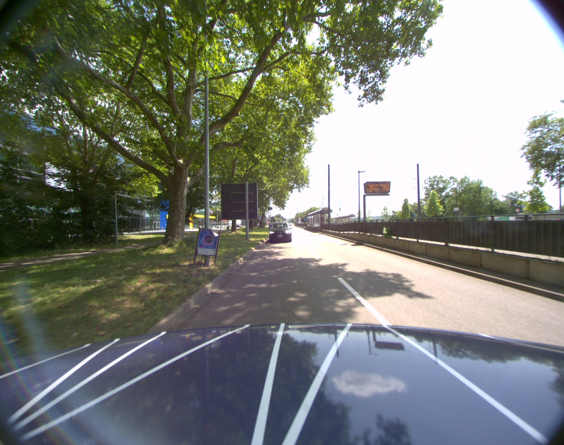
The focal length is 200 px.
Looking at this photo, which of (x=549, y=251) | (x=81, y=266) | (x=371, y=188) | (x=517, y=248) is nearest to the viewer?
(x=549, y=251)

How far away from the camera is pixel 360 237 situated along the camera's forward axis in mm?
13618

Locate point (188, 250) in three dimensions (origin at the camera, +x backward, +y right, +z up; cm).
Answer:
(-967, -463, -125)

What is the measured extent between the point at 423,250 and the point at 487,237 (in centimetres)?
223

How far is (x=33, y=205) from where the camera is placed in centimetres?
1359

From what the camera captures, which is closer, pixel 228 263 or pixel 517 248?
pixel 517 248

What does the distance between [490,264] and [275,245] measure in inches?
446

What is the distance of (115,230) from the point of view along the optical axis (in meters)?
19.1

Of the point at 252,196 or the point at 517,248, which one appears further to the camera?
the point at 252,196

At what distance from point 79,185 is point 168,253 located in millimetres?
14804

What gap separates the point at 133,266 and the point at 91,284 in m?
2.10

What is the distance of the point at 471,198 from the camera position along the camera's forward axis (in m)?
55.6

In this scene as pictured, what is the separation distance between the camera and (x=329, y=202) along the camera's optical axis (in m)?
25.5

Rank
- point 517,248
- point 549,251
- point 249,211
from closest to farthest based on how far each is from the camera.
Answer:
point 549,251, point 517,248, point 249,211

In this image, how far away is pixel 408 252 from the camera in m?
8.29

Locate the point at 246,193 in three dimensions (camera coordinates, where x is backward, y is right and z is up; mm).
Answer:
(-16926, -3158, 2672)

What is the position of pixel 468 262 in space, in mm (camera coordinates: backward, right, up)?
(-5567, 5218, -1051)

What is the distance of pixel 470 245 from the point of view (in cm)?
567

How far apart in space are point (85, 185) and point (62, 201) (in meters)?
2.17

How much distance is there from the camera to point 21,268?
8.44 metres

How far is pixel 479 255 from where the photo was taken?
5561mm

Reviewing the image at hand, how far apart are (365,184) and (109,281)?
13920mm
